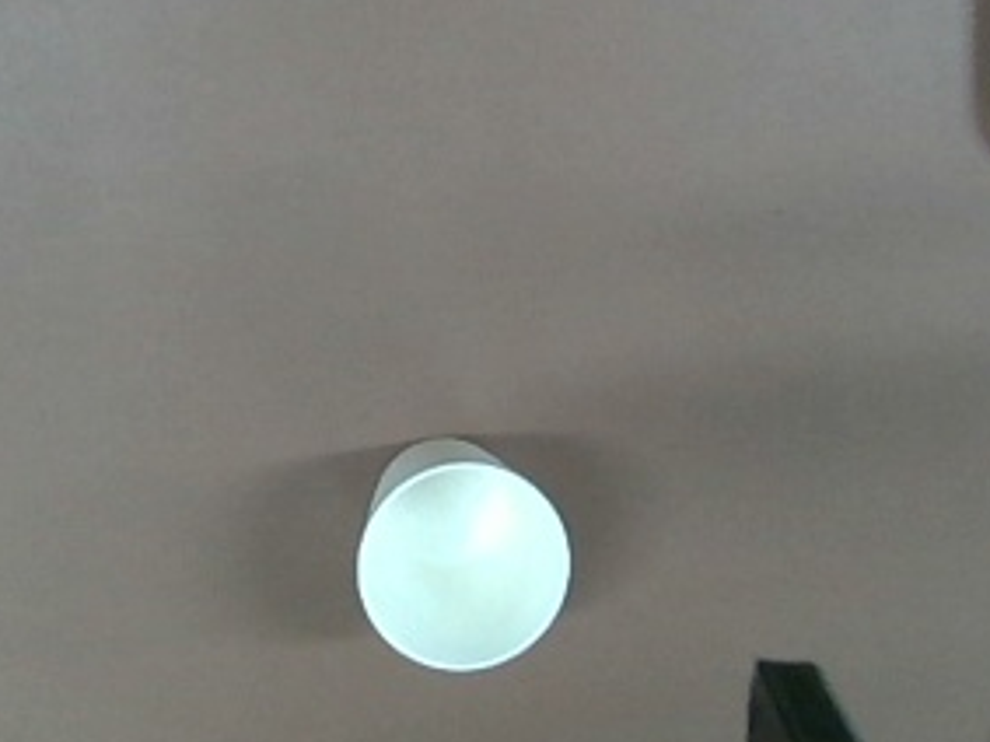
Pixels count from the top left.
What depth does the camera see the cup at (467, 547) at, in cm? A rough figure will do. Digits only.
48

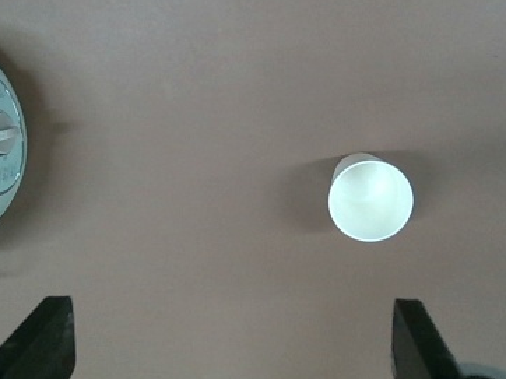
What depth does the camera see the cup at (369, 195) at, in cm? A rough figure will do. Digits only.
49

